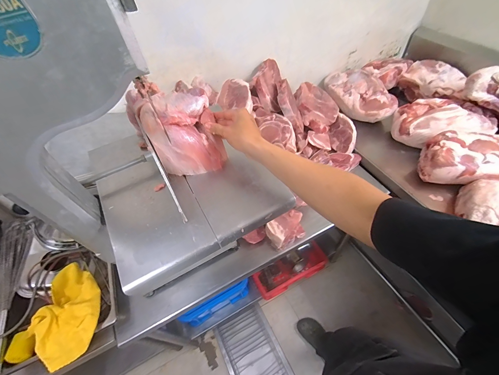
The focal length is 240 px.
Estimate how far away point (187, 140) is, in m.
0.488
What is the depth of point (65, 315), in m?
0.652
